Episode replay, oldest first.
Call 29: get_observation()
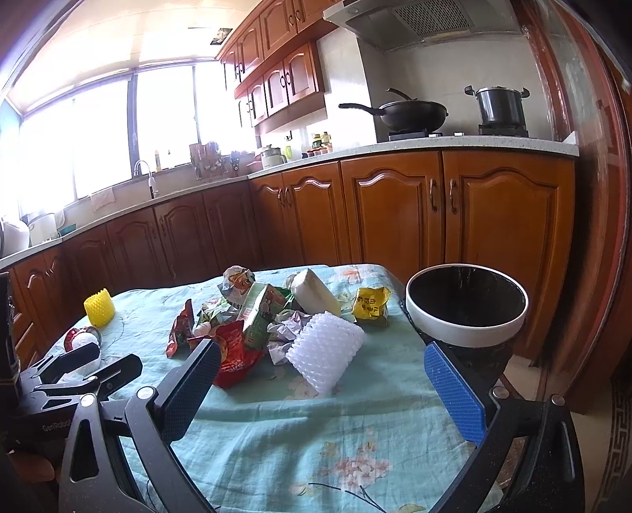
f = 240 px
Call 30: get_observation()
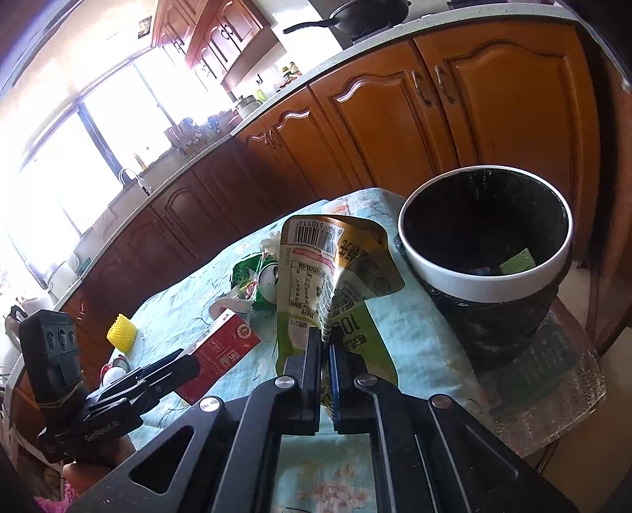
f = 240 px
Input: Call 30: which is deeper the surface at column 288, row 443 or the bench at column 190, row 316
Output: The bench at column 190, row 316.
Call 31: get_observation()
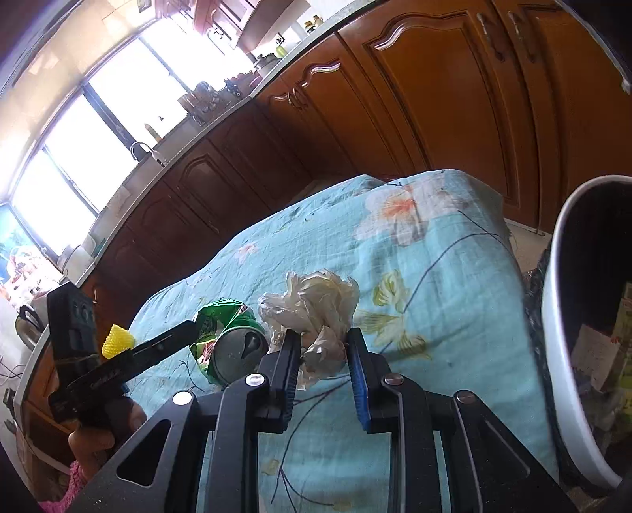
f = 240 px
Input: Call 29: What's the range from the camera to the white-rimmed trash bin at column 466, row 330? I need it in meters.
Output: Approx. 0.225 m.
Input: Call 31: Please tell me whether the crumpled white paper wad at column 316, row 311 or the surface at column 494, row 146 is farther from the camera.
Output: The surface at column 494, row 146.
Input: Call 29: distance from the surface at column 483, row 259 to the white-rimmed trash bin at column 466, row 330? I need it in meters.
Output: Approx. 0.528 m.
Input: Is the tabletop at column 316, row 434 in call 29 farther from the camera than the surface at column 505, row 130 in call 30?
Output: Nope.
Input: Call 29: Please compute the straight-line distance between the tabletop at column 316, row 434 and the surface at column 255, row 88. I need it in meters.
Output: Approx. 2.110 m.
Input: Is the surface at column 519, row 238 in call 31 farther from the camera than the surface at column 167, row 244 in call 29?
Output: Nope.
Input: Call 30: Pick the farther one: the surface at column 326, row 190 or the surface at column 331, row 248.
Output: The surface at column 326, row 190.
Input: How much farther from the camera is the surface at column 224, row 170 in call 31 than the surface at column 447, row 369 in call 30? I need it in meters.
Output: 1.033 m.
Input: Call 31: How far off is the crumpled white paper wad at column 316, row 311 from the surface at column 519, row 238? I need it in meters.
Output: Approx. 0.675 m.
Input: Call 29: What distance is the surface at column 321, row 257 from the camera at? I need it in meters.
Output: Approx. 1.216 m.
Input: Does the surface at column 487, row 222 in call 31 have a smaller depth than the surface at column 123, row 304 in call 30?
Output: Yep.
